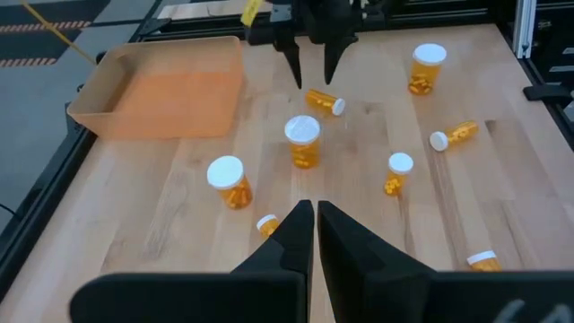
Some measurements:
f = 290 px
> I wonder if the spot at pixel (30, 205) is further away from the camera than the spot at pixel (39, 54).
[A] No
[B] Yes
[A]
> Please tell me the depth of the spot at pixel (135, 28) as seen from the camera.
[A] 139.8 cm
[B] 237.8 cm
[B]
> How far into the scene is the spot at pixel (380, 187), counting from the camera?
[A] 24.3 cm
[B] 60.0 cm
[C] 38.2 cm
[C]
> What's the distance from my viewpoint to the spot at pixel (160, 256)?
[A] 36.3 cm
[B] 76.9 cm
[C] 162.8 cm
[A]
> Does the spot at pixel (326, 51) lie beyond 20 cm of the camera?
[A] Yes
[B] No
[A]
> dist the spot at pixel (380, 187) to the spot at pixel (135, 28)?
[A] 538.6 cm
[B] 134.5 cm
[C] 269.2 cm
[C]
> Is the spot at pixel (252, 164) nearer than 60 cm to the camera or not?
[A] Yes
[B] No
[A]
